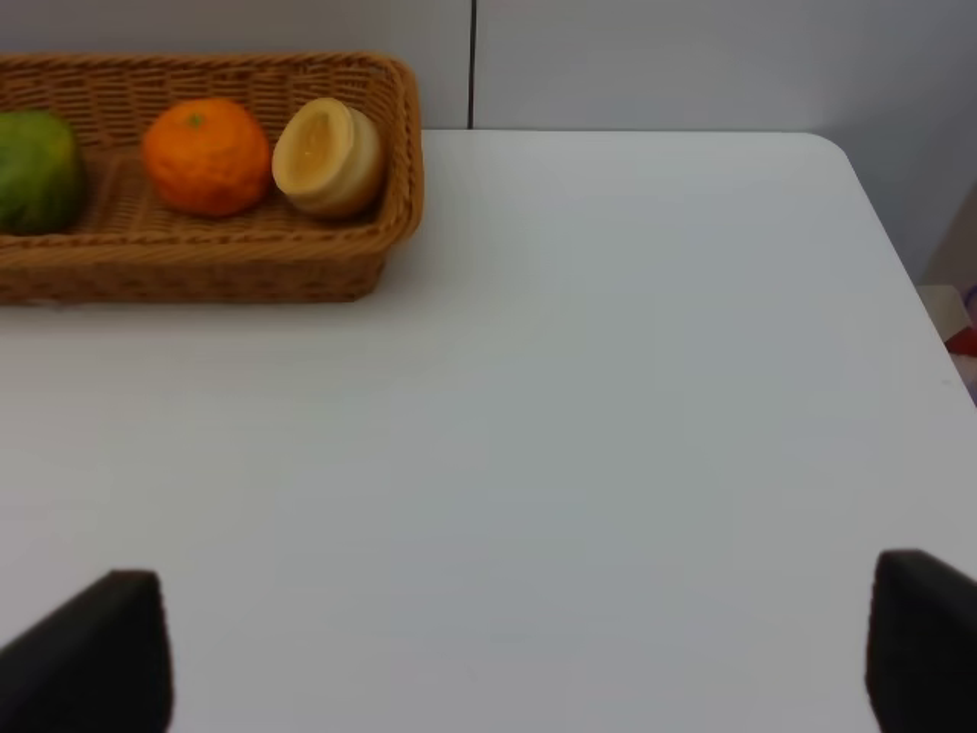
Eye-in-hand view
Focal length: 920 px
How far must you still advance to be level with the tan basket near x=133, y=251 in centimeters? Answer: 36.9 cm
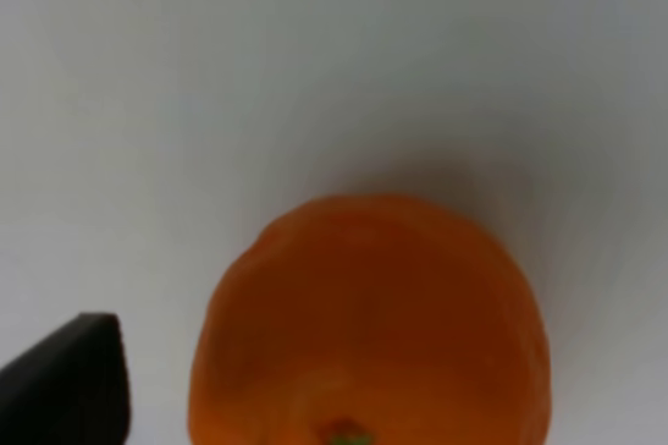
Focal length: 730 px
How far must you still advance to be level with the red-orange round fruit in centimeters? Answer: 1.1 cm
